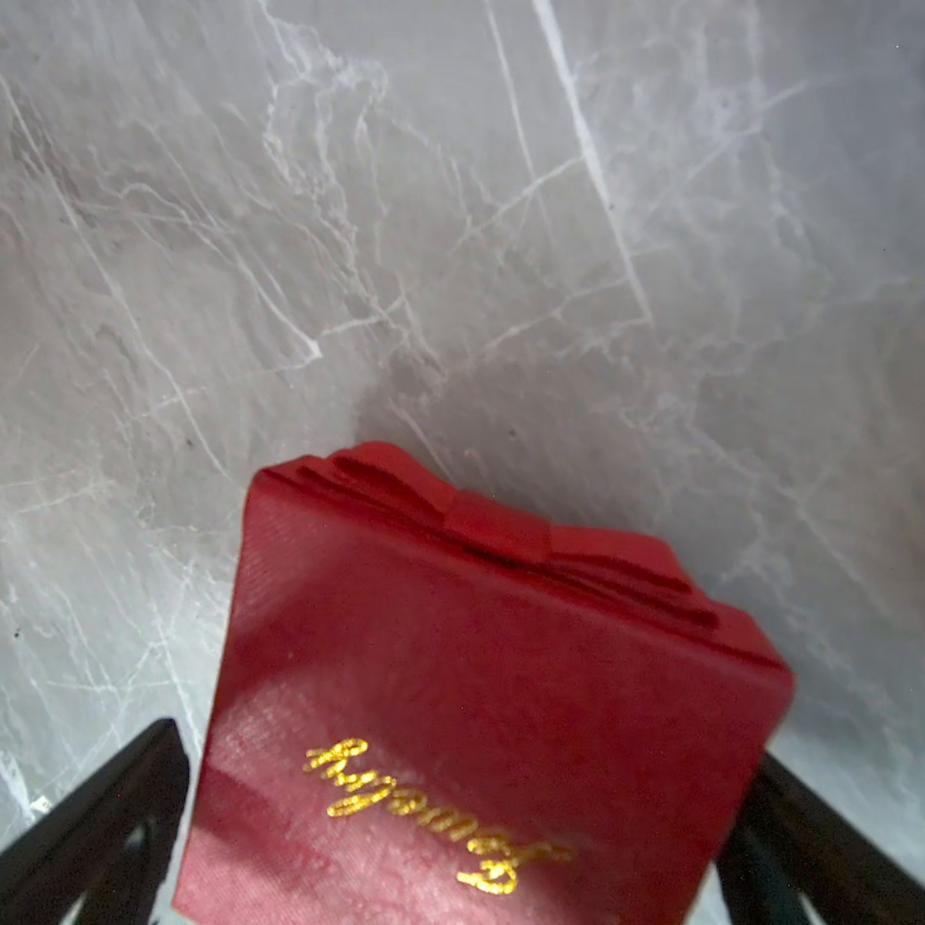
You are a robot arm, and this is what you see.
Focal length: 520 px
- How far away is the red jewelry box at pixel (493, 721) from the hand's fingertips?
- About 2.4 centimetres
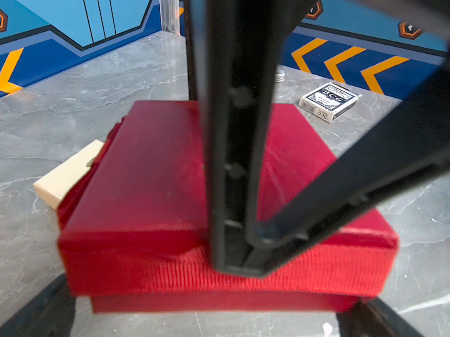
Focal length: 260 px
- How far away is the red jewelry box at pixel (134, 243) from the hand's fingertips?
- About 4.5 centimetres
